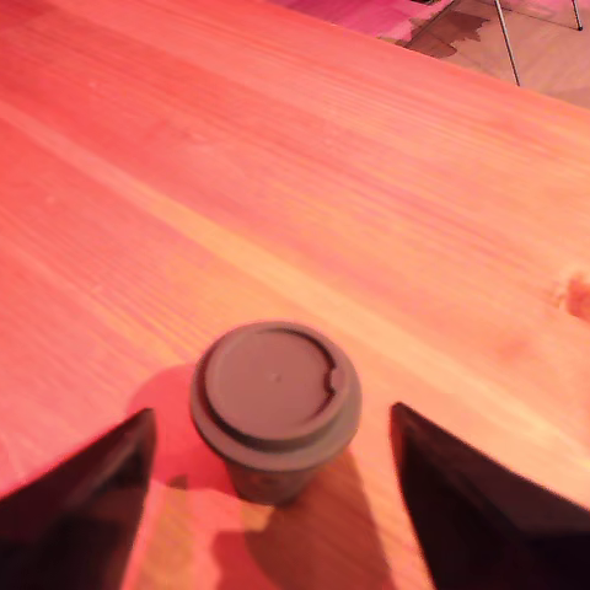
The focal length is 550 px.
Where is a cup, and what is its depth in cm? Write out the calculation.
Pixel: (275, 393)
Opposite edges: (212, 345), (329, 461)
Span in the image = √((329 − 212)² + (461 − 345)²) = 165 px
Real span ≈ 3.4 cm
Depth = focal length × real span / span in the image = 550 × 3.4 / 165 = 11.3 cm
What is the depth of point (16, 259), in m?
0.192
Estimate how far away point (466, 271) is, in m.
0.191
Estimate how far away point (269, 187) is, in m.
0.220
